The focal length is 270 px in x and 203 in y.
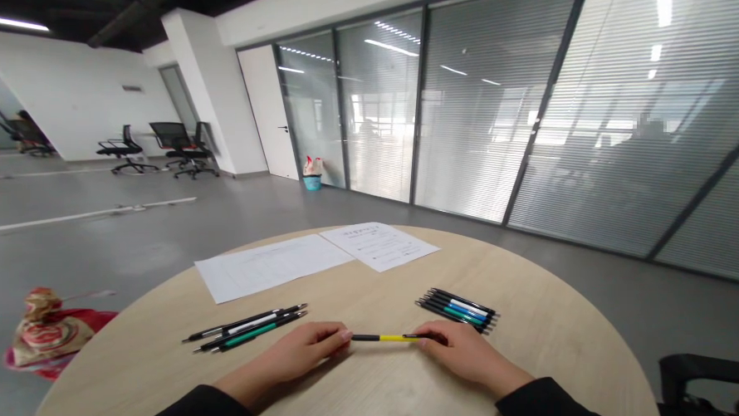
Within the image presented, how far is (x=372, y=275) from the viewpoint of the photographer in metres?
0.58

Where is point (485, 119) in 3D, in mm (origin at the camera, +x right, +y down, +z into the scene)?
(2877, -2821, 6695)

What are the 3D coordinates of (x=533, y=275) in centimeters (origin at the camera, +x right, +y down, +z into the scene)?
(38.3, 20.7, 55.0)

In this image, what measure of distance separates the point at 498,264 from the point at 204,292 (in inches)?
25.33

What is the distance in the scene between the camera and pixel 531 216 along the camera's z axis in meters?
2.63

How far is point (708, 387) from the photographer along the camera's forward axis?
40.4 centimetres

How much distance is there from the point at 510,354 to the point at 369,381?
0.21 meters

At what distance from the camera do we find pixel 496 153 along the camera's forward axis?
6.57 metres

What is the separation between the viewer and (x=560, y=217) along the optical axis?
2.70 m

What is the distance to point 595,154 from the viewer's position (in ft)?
15.97

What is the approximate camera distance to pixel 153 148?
5.47 metres

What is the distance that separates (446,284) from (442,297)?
0.06 metres

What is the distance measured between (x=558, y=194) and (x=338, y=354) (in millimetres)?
3962

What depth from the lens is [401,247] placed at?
70.8cm

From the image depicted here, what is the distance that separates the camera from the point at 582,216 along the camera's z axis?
2764 millimetres

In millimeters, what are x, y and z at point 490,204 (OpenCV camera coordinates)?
(2701, -107, 5655)
